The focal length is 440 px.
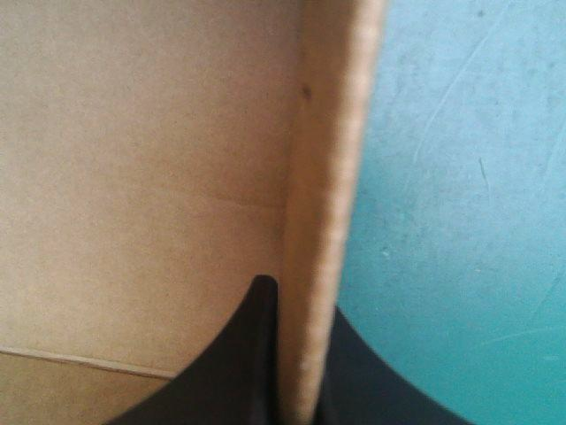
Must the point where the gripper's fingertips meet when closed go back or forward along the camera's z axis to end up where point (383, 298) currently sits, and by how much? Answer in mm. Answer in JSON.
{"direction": "forward", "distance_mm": 50}

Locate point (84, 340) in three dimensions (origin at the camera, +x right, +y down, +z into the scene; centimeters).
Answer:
(-8.3, 6.3, 18.6)

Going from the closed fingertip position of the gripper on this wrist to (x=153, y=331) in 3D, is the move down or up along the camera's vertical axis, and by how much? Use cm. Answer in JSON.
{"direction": "down", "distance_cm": 2.6}

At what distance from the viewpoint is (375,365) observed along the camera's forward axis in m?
0.077

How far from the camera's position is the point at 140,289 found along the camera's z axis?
0.180 metres

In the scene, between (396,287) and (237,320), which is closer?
(237,320)

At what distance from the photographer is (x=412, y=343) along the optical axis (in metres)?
0.177

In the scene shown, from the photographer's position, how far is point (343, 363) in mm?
78

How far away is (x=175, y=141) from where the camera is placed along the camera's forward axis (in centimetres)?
16.5

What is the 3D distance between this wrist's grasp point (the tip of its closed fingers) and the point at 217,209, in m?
0.062

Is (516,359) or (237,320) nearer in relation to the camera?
(237,320)

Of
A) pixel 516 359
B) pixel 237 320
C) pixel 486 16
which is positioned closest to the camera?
pixel 237 320

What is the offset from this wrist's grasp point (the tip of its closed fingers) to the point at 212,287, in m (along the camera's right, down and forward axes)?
(-0.030, 0.007, 0.057)

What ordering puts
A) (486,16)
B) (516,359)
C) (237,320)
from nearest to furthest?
(237,320), (486,16), (516,359)

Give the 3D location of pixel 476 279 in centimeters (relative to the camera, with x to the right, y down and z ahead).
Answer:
(7.5, 3.3, 16.9)

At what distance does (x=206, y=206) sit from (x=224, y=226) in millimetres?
10

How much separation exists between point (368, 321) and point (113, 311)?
4.12 inches

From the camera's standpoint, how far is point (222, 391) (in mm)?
67

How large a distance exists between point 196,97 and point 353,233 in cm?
7.8

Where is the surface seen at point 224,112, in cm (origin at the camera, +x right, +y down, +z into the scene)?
(-2.1, -2.9, 16.2)

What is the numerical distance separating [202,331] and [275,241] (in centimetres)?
5.1

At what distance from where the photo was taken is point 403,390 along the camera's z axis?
6.9cm

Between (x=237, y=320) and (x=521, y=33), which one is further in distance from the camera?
(x=521, y=33)

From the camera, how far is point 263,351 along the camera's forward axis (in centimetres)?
8.1

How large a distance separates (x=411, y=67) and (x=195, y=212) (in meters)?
0.096

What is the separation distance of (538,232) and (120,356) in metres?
0.174

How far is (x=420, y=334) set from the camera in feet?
0.577
